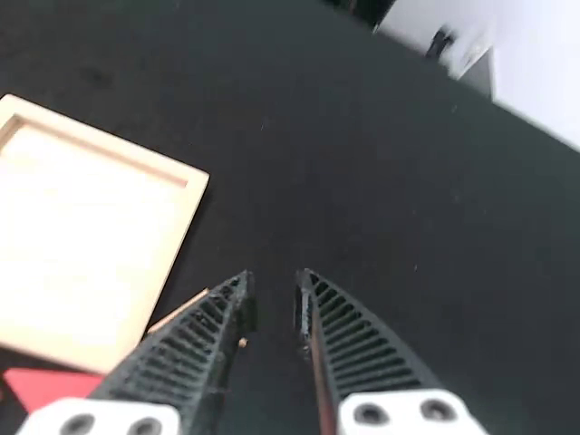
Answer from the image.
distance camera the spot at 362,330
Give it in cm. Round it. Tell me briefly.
The camera is 10 cm from the spot at 362,330.
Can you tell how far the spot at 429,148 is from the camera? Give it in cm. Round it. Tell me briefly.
The spot at 429,148 sits about 34 cm away.
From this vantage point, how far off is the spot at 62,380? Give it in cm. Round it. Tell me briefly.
Somewhere near 18 cm.
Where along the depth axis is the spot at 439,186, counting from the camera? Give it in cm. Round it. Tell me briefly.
The spot at 439,186 sits about 32 cm away.
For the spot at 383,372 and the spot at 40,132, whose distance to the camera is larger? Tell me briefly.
The spot at 40,132.
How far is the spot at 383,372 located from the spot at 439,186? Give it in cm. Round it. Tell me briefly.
The distance is about 27 cm.
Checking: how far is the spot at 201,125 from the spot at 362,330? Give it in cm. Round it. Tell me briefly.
roughly 21 cm
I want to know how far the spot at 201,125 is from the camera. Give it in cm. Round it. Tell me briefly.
I'd say 27 cm.
